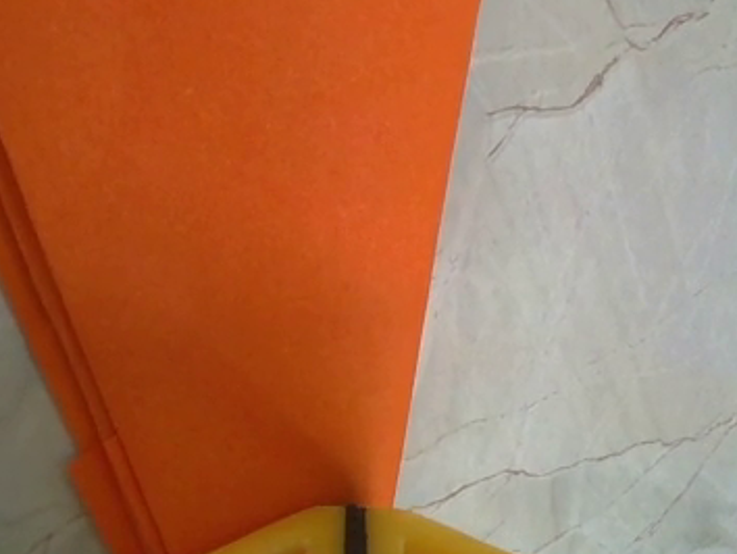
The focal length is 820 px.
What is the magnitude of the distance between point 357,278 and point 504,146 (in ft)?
0.099

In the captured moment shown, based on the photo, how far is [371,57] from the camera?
0.086m

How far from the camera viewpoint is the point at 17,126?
0.210ft

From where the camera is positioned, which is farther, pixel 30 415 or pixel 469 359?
pixel 469 359

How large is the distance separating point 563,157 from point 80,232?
7.0cm

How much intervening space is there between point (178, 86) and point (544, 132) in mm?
56

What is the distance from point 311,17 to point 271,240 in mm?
23

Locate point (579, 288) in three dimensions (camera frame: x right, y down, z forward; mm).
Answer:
(31, 2, 122)

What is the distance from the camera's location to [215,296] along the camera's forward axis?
0.079 meters

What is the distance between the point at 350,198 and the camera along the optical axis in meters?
0.088

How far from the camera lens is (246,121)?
0.078 metres

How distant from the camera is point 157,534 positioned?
0.080 m

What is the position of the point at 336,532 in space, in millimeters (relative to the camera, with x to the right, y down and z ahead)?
(-3, 26, 84)

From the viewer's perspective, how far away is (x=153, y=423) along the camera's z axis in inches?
3.02

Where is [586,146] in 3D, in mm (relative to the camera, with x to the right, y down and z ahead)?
(31, -19, 118)

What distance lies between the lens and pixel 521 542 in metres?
0.123

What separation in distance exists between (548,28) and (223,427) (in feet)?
0.220

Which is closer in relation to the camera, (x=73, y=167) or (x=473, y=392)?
(x=73, y=167)

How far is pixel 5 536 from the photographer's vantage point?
0.070m

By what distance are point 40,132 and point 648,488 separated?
0.399 ft
